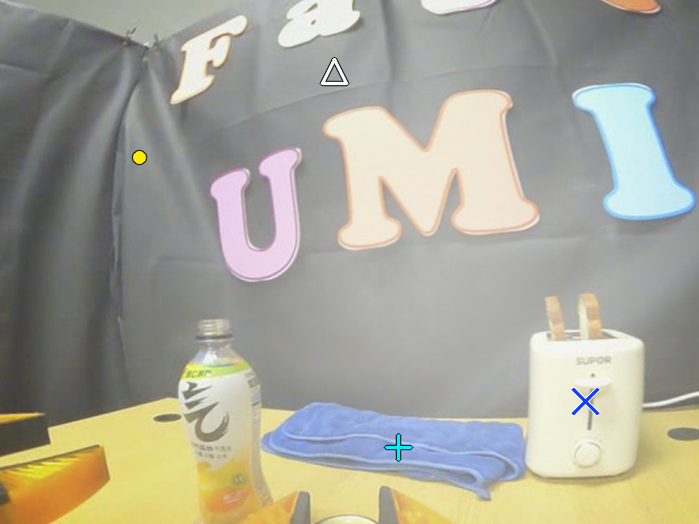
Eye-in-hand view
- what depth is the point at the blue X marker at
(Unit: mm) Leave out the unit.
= 336
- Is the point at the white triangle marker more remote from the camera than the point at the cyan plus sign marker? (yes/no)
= Yes.
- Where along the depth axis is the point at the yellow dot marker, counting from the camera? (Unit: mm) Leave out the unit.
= 1142
